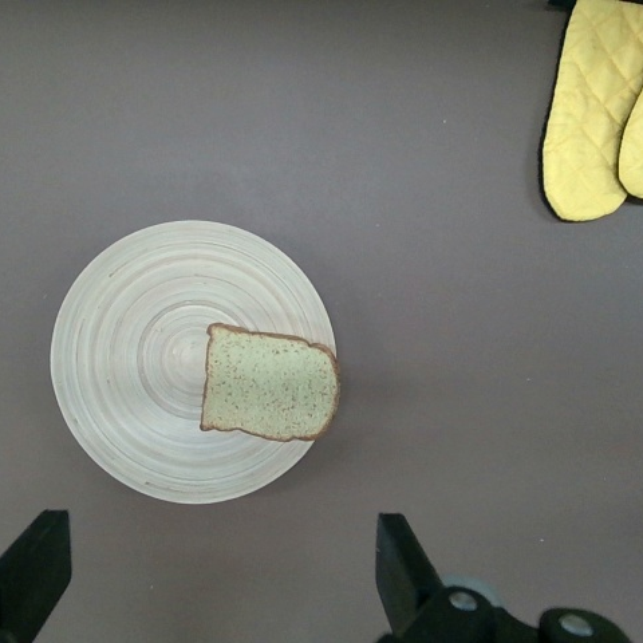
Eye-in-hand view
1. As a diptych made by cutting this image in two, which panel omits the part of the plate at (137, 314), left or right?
right
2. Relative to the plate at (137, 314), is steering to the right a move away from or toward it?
away from
